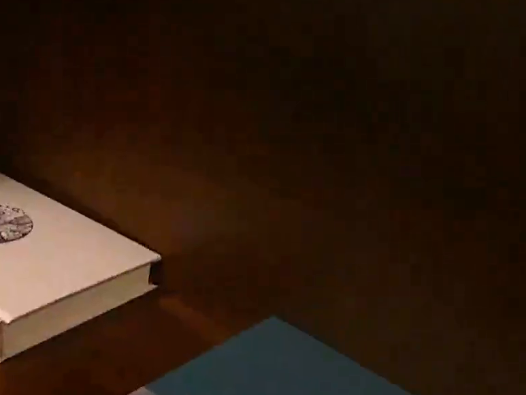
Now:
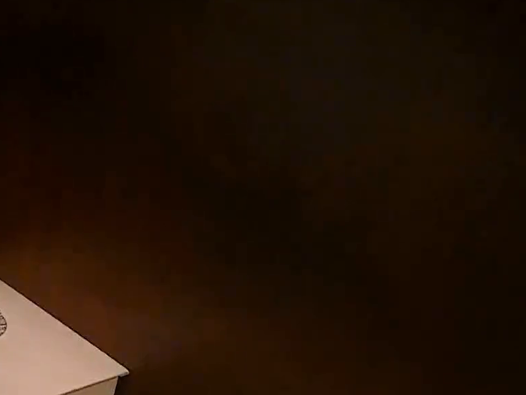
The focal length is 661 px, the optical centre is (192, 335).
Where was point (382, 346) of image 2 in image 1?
[466, 220]
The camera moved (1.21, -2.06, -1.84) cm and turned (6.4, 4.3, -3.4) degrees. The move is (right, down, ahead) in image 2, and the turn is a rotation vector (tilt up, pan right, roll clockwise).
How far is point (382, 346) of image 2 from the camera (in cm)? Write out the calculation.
In image 1: (466, 220)
Lens distortion: too large to triangulate
Estimated depth ~ 38.6 cm
